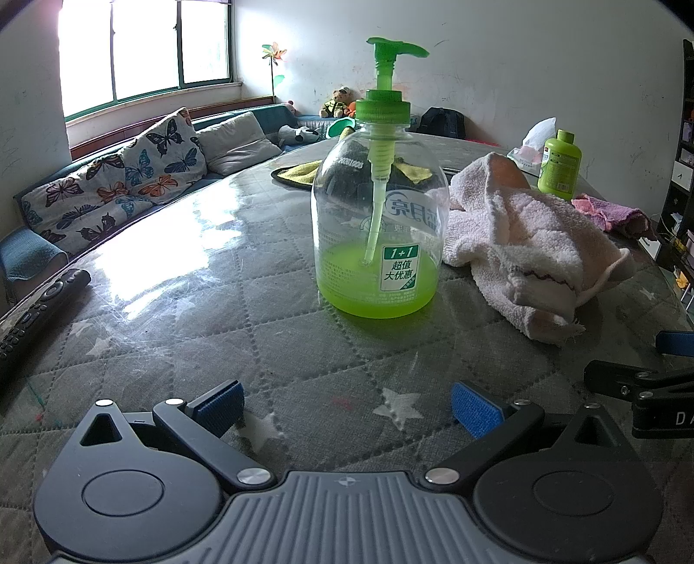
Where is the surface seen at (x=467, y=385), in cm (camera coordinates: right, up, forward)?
(5.0, -3.4, 12.8)

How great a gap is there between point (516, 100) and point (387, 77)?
2495mm

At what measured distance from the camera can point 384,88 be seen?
14.6 cm

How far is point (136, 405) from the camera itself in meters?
0.145

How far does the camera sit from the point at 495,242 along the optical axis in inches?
6.03

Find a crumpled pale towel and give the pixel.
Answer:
(525, 243)

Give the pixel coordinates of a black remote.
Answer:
(39, 308)

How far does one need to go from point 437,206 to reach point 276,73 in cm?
319.4

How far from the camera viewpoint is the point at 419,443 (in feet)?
0.447

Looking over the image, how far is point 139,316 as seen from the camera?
0.205 meters

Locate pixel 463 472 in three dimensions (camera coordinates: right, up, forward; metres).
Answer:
(0.025, -0.037, 0.061)

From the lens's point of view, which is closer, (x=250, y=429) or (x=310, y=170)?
(x=250, y=429)

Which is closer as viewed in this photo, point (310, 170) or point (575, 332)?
point (575, 332)

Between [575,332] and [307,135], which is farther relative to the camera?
[307,135]

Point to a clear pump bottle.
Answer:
(378,226)

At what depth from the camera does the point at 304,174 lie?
458 millimetres

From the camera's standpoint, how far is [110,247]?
1.001 ft

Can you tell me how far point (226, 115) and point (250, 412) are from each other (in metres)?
2.484

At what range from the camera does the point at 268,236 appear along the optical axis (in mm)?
300

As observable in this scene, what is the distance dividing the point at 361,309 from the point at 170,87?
3.142 meters
